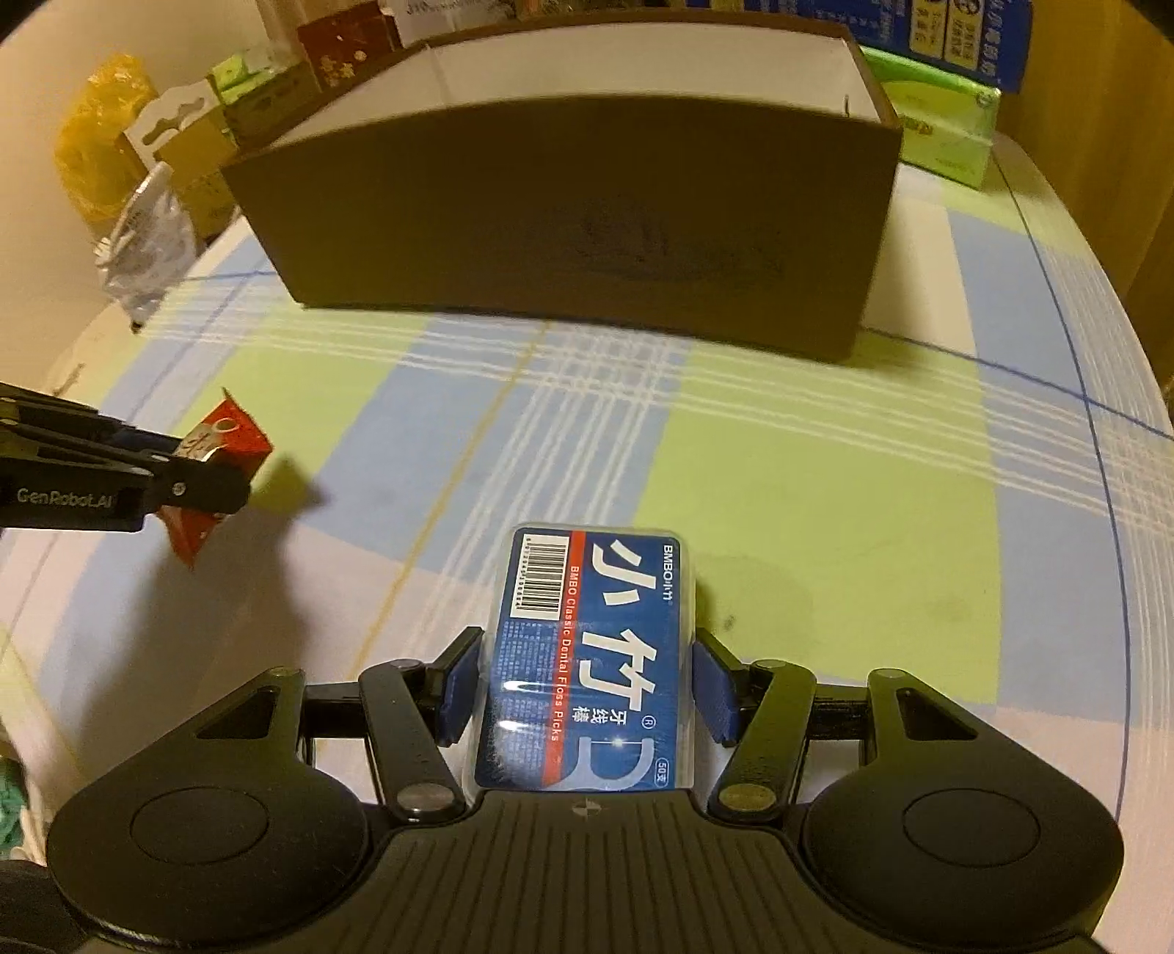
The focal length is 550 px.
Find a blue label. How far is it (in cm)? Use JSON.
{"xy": [585, 671], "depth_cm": 12.0}
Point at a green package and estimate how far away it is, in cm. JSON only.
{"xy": [947, 114], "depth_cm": 26.7}
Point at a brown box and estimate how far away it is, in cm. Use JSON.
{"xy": [674, 170], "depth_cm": 17.3}
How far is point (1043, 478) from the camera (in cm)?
18.3
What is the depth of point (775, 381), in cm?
22.7
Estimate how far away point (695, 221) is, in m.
0.191
